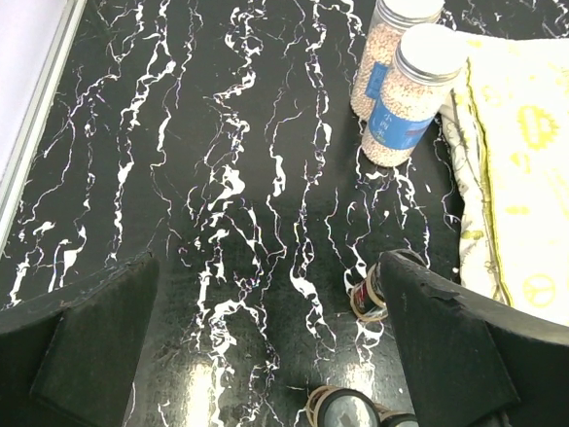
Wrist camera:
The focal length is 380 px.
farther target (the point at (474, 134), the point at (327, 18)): The point at (327, 18).
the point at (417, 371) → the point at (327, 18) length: 52.8 centimetres.
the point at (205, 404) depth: 33.9 centimetres.
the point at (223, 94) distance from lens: 47.5 centimetres.
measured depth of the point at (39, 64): 51.2 centimetres.
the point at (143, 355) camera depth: 35.3 centimetres.
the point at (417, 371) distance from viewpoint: 11.6 centimetres.
